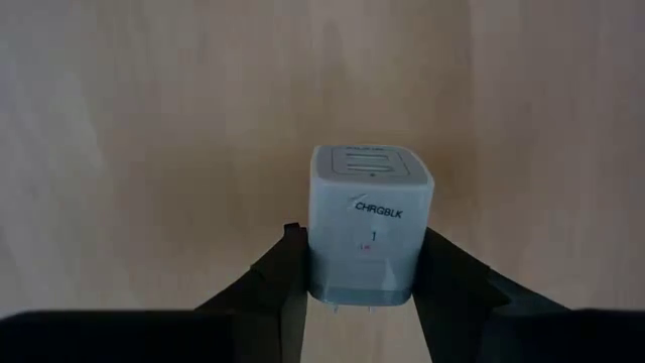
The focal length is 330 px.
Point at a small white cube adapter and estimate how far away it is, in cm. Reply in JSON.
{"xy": [373, 183], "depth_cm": 7.7}
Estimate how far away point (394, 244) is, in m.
0.082
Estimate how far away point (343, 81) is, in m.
0.124
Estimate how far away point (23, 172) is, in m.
0.129
